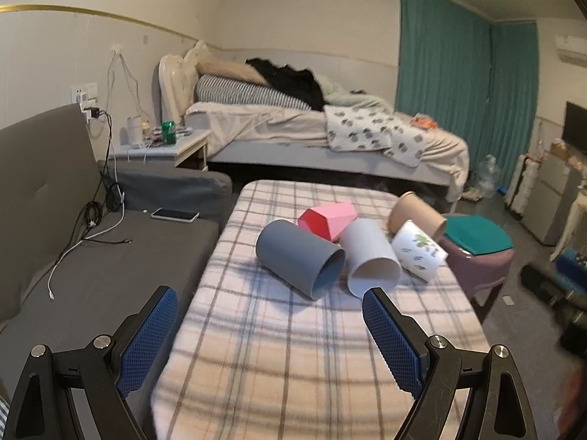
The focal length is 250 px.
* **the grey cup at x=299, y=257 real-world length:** 0.120 m
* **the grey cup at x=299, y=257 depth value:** 0.287 m
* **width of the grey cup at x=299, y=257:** 0.069 m
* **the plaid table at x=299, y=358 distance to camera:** 0.231 m
